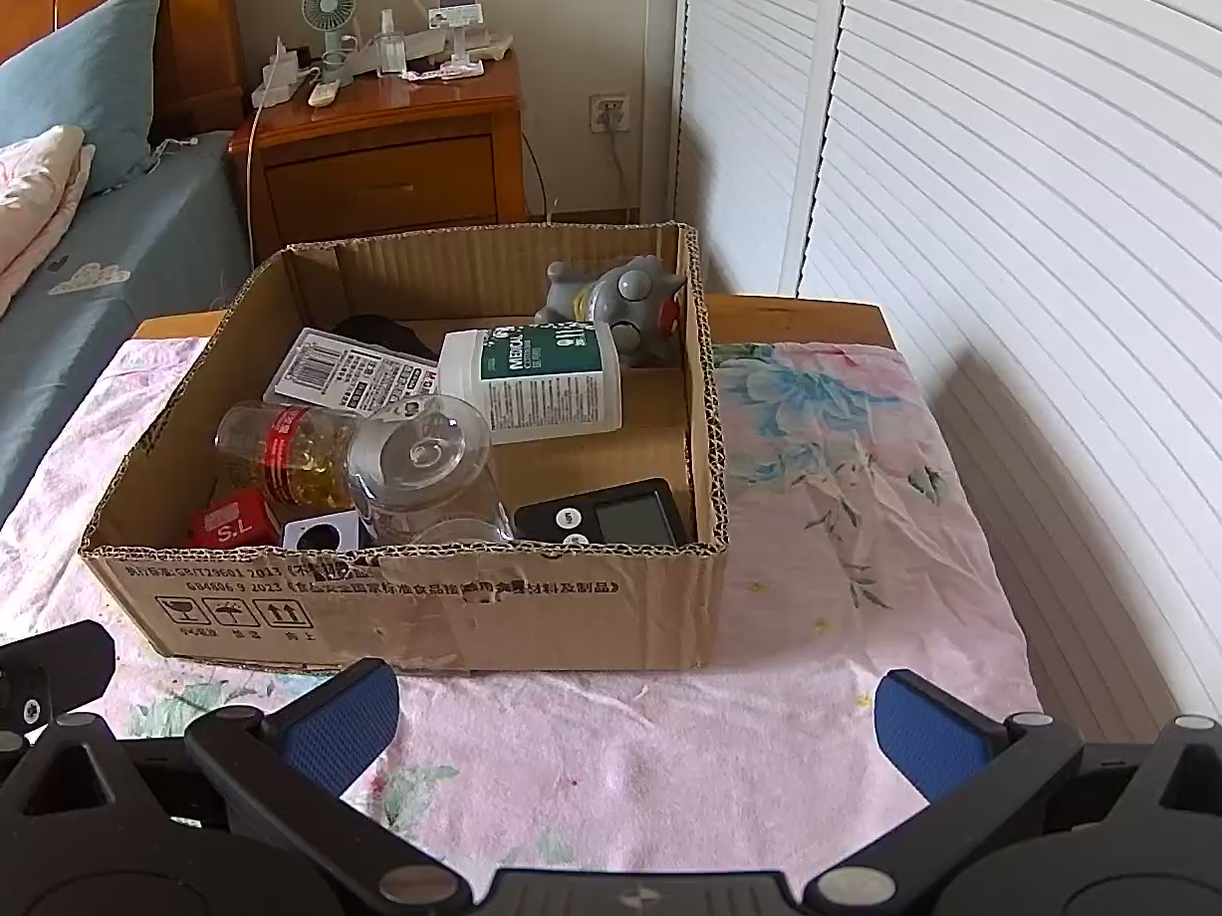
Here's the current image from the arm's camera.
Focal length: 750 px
(1) From the grey toy animal, is the pink floral cloth near [860, 564] down or up in the frame?
[A] up
[B] down
Solution: [B] down
(2) Looking at the frame, which way is the white bottle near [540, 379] from the pink floral cloth near [860, 564], up or down?
[A] down
[B] up
Solution: [B] up
(3) Is the grey toy animal supposed to come closer to the camera or go farther from the camera to get to the brown cardboard box near [417, 608]?
[A] closer
[B] farther
Solution: [A] closer
(4) On the image's horizontal axis, does the brown cardboard box near [417, 608] fall left or right of the grey toy animal?
[A] right
[B] left
Solution: [B] left
(5) Which side of the image should the pink floral cloth near [860, 564] move toward to become horizontally centred?
[A] left
[B] right
Solution: [A] left
(6) Is a finger opening of 1.9 inches wide enough for the white bottle?
[A] Yes
[B] No
Solution: [B] No
(7) right or left: where does the pink floral cloth near [860, 564] have to go to get to the white bottle?
[A] right
[B] left
Solution: [B] left
(8) Tell me if the grey toy animal is up or down from the brown cardboard box near [417, 608] in this photo.
[A] down
[B] up
Solution: [B] up
